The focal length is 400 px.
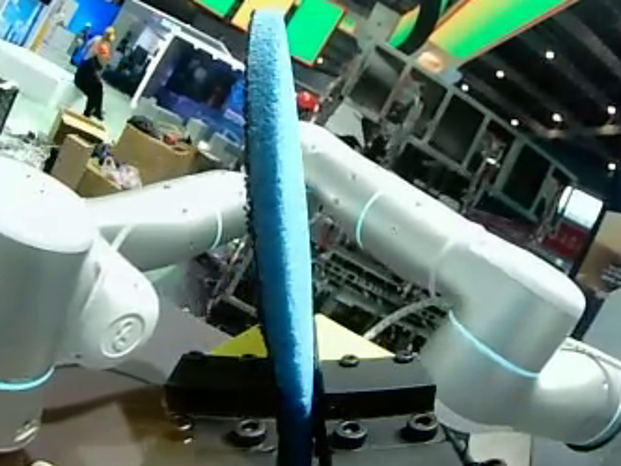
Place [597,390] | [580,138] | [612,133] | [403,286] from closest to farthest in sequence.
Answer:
[597,390], [403,286], [612,133], [580,138]

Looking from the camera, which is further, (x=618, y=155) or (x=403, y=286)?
(x=618, y=155)

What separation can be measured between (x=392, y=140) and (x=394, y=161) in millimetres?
144

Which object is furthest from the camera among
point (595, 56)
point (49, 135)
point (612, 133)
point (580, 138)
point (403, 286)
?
point (580, 138)

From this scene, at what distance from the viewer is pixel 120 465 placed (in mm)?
474

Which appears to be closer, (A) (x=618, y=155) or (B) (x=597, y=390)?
(B) (x=597, y=390)

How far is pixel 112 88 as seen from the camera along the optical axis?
19.807ft

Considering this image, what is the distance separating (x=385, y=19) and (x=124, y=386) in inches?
284.55

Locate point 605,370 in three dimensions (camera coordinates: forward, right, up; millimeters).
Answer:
(329, 320, -167)

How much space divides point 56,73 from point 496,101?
24.108 ft

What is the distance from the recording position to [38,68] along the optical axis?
3.867m

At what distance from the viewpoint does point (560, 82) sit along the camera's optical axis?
19.286ft

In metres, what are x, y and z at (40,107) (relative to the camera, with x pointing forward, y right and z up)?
(3.999, -3.481, 1.459)

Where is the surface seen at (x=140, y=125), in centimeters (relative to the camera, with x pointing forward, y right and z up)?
(297.3, -141.4, 84.8)

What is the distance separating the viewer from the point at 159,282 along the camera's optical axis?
2703 mm

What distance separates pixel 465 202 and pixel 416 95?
0.744 m

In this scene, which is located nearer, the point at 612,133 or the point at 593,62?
the point at 593,62

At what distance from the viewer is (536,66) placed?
5.856m

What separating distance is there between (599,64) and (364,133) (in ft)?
17.661

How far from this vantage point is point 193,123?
5923 millimetres

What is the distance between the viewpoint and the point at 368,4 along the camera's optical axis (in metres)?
6.473

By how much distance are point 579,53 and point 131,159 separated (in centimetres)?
662.8

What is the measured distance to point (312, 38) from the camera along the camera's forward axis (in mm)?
6454
